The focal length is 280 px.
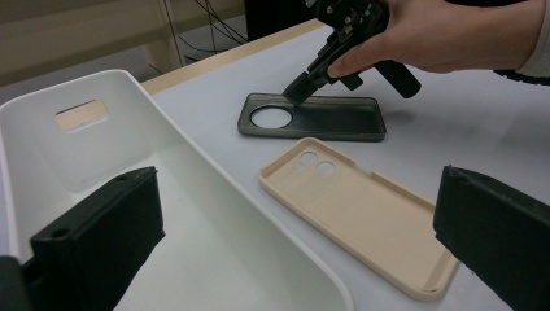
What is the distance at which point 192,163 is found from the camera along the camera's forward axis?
188mm

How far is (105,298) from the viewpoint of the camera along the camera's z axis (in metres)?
0.06

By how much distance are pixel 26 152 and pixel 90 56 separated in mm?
1492

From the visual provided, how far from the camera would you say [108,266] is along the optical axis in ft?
0.21

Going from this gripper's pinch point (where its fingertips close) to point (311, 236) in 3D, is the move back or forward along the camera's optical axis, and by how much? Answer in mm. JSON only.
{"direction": "forward", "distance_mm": 111}

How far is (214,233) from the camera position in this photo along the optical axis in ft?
0.74

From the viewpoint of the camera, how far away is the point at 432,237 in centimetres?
21.9

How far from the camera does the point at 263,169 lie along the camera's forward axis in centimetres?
27.2

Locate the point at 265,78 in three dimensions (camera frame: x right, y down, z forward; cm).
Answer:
(-1.5, -12.0, 43.5)

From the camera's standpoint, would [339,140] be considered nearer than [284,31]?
Yes

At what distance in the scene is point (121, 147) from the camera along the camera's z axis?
28.3 centimetres

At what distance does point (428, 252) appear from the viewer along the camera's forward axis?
21.0 centimetres

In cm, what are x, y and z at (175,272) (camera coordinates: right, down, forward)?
(-7.2, 8.6, 20.5)

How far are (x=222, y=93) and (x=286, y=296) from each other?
0.30 meters

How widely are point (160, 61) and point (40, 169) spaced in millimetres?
1871

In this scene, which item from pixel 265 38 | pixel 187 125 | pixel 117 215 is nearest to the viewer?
pixel 117 215

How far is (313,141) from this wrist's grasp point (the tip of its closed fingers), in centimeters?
19.5

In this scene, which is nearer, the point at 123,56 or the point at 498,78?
the point at 498,78

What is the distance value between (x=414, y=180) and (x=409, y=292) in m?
0.11

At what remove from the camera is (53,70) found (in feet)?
4.45

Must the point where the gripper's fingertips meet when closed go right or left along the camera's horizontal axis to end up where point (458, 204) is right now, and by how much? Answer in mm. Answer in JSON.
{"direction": "right", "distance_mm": 42}

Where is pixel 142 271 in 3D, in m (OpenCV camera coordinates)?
(-0.098, 0.086, 0.207)

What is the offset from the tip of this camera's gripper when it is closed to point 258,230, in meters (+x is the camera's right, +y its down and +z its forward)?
(-0.018, 0.031, 0.033)

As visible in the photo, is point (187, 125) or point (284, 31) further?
point (284, 31)

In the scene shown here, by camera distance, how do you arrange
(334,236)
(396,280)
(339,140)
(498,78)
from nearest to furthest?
1. (396,280)
2. (334,236)
3. (339,140)
4. (498,78)

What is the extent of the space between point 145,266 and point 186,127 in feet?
0.59

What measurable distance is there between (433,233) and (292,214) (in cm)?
11.3
